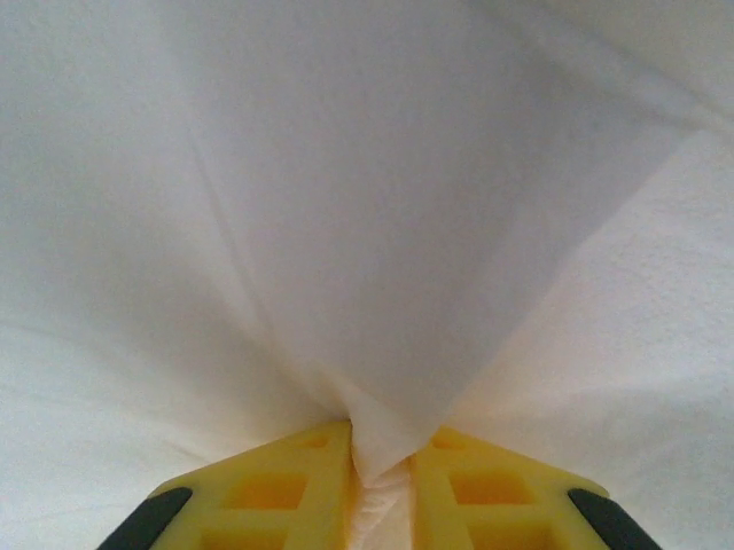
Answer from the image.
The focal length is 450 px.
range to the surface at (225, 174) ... 0.07 m.
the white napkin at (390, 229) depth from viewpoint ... 0.07 m.
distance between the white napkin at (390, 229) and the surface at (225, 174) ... 0.03 m.
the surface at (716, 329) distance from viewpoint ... 0.09 m.
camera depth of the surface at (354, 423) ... 0.08 m.
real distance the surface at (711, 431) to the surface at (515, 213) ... 0.08 m.
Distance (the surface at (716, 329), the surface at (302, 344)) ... 0.08 m.
